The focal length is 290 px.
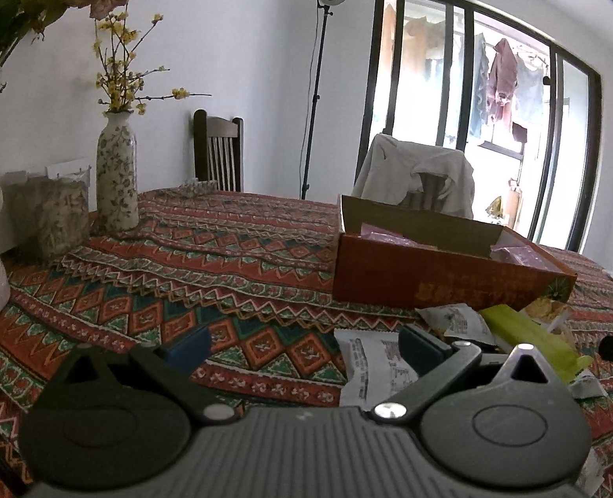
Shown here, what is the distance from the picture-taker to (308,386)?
0.185 metres

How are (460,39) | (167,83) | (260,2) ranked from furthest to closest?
(460,39) → (260,2) → (167,83)

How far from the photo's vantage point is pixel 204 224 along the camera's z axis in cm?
47.8

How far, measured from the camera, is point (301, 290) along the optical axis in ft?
1.016

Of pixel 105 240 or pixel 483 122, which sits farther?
pixel 483 122

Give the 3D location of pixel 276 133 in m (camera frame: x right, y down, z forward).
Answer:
(-0.203, -0.780, 1.879)

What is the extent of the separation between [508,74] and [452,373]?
10.714ft

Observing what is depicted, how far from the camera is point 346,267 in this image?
0.285 metres

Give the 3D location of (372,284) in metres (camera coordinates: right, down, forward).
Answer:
(0.066, 0.036, 0.289)

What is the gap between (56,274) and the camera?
0.839ft

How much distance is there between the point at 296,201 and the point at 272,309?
0.480 metres

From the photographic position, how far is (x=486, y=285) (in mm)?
274

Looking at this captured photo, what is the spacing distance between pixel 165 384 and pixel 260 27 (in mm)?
1581

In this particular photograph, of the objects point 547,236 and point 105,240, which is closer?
point 105,240

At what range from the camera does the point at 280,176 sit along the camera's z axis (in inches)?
77.56

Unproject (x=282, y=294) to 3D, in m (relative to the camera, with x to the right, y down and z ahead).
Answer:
(-0.024, 0.046, 0.298)

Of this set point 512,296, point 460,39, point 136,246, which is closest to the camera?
point 512,296

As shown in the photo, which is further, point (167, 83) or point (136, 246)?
point (167, 83)

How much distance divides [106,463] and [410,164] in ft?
4.343

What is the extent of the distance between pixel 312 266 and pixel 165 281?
178 mm

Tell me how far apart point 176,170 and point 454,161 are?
43.32 inches

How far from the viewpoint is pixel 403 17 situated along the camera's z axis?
5.207ft

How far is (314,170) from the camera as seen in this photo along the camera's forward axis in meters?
1.944
